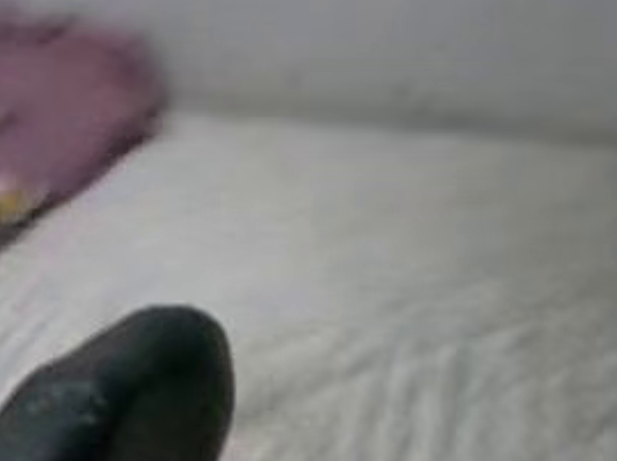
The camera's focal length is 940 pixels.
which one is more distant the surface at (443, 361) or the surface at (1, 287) The surface at (1, 287)
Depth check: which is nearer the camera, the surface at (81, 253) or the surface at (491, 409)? The surface at (491, 409)
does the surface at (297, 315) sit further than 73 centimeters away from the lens Yes
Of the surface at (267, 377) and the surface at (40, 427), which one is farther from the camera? The surface at (267, 377)
